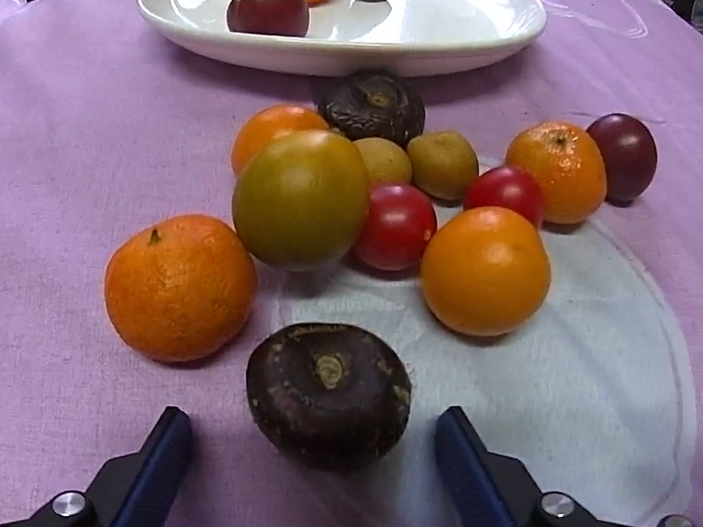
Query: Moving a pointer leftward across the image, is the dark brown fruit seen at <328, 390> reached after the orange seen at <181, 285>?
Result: No
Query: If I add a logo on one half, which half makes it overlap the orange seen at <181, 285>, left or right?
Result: Left
